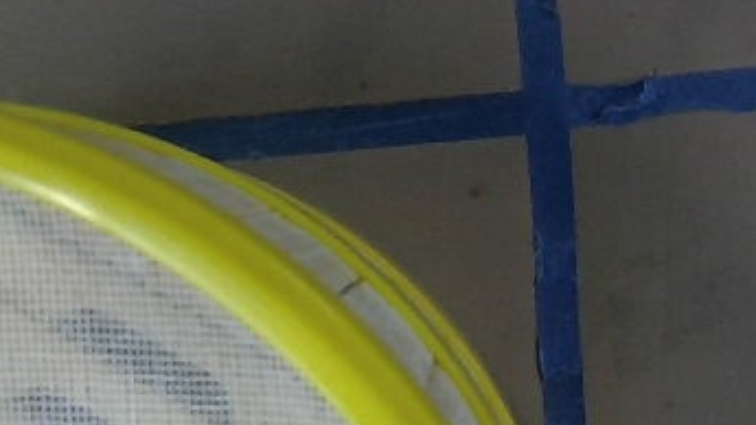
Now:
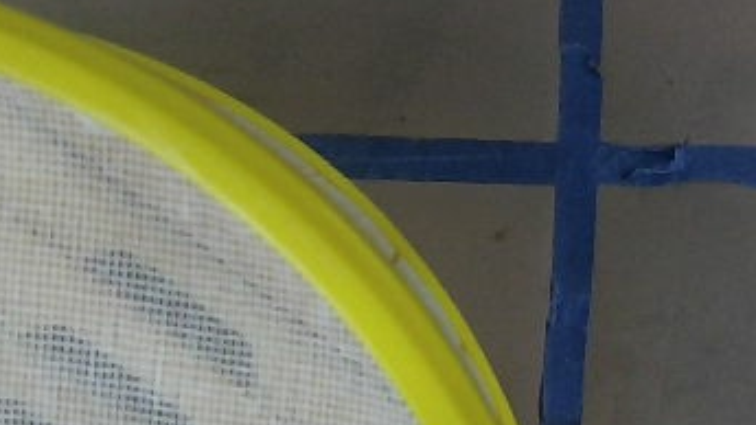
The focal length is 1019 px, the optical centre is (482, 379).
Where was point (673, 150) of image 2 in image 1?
[642, 83]
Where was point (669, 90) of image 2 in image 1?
[630, 23]
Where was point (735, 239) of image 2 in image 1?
[719, 168]
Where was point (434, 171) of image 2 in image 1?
[401, 135]
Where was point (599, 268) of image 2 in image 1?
[581, 214]
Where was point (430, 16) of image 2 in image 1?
out of view
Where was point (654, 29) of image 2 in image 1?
out of view
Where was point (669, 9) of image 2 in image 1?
out of view
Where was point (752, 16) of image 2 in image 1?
out of view
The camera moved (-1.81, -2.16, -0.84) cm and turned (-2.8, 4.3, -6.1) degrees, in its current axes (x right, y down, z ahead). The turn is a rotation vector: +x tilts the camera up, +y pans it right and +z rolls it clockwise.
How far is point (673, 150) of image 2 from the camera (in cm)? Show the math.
Same point in image 1: (642, 83)
Lens distortion: small
Without the rotation = (642, 83) rotated by (2.8, -4.3, 6.1) degrees = (600, 46)
Disparity in y = 46 - 150 = -104 px
Pixels from centre = 46 - 379 = -333 px
Depth = (focal length · move down - pixels from centre · move ahead) / disparity = (1019 · (-2.16) - (-333) · (-0.84)) / (-104) = (-2201.04 - 279.72) / (-104) = -2480.76 / (-104) = 23.9 cm
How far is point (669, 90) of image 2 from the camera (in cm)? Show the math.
Same point in image 1: (630, 23)
Lens distortion: small
Without the rotation = (630, 23) rotated by (2.8, -4.3, 6.1) degrees = (595, -16)
Disparity in y = -16 - 90 = -106 px
Pixels from centre = -16 - 379 = -395 px
Depth = (focal length · move down - pixels from centre · move ahead) / disparity = (1019 · (-2.16) - (-395) · (-0.84)) / (-106) = (-2201.04 - 331.8) / (-106) = -2532.84 / (-106) = 23.9 cm
